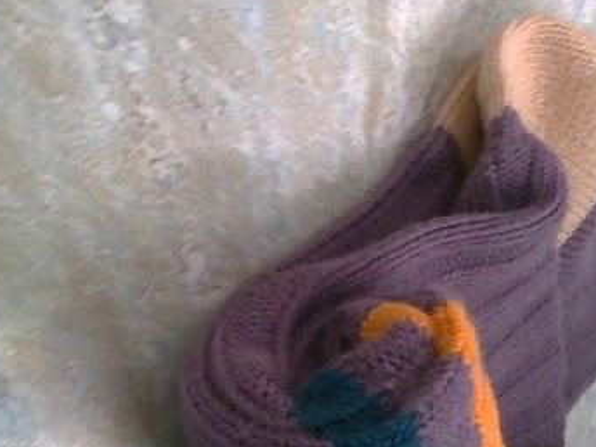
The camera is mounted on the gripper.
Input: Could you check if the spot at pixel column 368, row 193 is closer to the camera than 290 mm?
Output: Yep
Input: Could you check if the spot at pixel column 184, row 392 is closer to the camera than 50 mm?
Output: Nope
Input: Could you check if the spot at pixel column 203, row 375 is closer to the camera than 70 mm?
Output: Nope
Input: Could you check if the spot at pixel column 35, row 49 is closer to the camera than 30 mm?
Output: Nope
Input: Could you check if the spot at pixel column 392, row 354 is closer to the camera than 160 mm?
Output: Yep
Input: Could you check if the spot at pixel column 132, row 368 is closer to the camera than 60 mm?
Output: Nope
